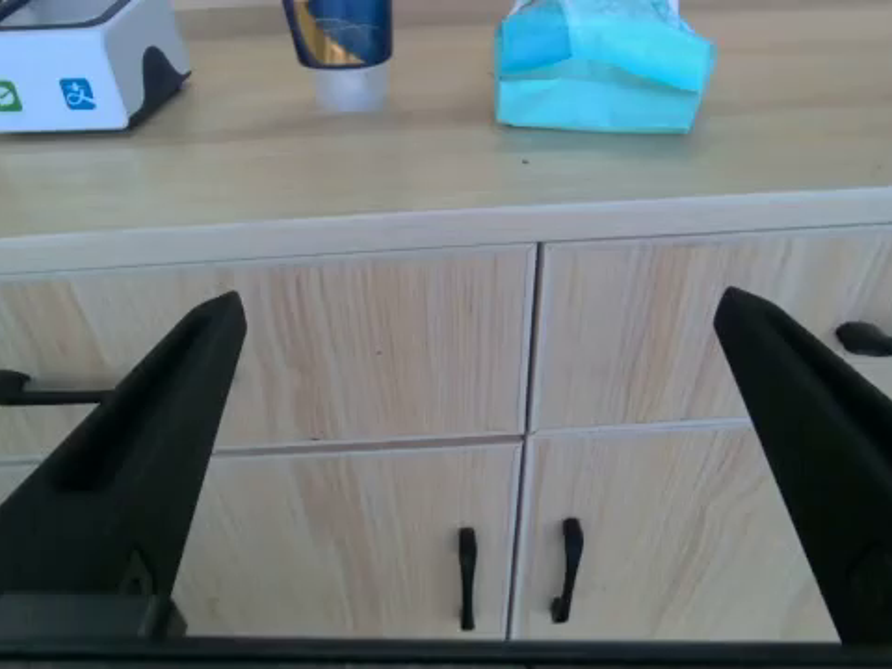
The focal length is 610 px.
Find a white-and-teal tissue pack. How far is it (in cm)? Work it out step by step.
Position in the image: (604, 64)
Edges: (497, 66), (712, 66)
Size in the image = 712 - 497 = 215 px
True size: about 9.5 cm
Distance = focal length * true size / size in the image = 610 * 9.5 / 215 = 27.0 cm
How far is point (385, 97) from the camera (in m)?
0.341
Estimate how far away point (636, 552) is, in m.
0.418
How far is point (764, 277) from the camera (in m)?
0.265
